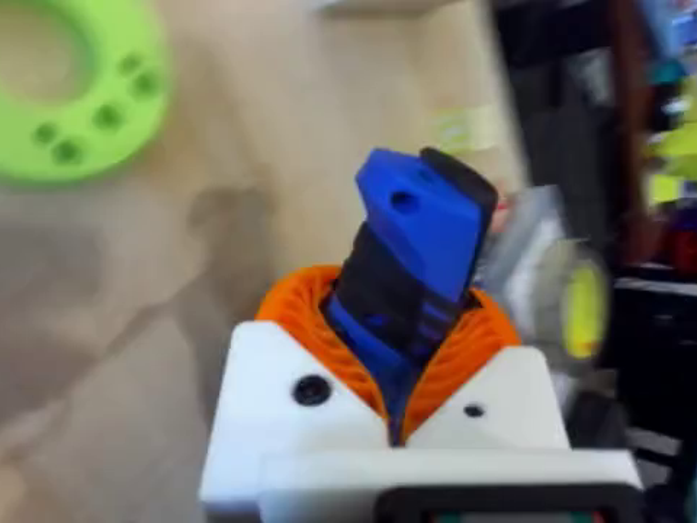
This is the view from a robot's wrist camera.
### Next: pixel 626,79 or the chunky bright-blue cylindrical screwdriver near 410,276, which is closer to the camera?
Pretty sure it's the chunky bright-blue cylindrical screwdriver near 410,276.

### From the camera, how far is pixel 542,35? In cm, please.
The camera is 121.0 centimeters from pixel 542,35.

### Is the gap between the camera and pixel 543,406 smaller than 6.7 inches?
Yes

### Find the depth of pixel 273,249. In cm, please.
Its depth is about 26.4 centimeters.

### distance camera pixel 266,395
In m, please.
It's about 0.125 meters away.

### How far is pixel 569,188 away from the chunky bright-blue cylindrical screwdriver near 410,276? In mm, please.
~2816 millimeters

